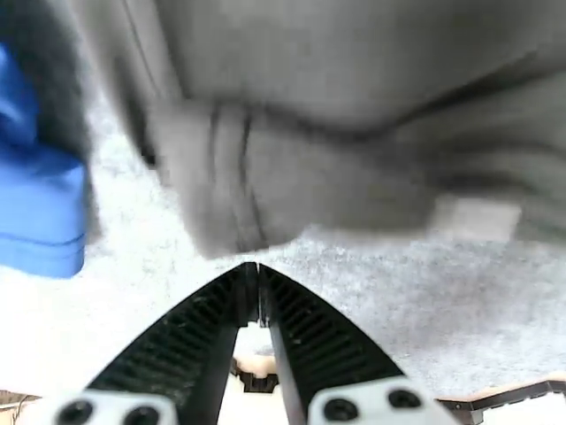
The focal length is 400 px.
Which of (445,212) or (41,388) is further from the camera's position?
(41,388)

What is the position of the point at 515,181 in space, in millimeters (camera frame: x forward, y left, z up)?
(139, -84, 9)

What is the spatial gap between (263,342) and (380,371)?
0.146m

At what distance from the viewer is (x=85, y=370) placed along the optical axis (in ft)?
0.808

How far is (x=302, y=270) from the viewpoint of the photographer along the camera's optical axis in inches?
6.77

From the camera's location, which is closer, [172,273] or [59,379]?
[172,273]

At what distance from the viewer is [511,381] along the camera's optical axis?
282mm

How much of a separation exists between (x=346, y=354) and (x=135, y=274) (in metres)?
0.111

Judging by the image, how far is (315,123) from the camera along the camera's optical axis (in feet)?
0.409

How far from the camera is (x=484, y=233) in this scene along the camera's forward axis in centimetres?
15.8

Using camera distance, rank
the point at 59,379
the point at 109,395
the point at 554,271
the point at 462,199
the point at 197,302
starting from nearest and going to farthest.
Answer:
the point at 109,395 < the point at 197,302 < the point at 462,199 < the point at 554,271 < the point at 59,379

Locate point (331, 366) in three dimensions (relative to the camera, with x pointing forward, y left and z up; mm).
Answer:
(86, -13, -34)

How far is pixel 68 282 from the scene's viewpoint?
17.6cm

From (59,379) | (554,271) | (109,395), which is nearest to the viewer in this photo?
(109,395)

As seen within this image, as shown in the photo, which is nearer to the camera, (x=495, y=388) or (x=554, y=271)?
(x=554, y=271)

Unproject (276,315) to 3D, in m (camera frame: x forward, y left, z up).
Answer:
(0.106, -0.001, -0.028)

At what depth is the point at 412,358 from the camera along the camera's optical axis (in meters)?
0.243

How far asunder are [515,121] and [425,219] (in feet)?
0.143

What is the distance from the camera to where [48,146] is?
0.127 meters

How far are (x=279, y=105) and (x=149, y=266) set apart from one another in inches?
3.53

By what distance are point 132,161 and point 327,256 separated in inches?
3.28

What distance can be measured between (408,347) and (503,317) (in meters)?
0.053

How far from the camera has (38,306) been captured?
0.618ft
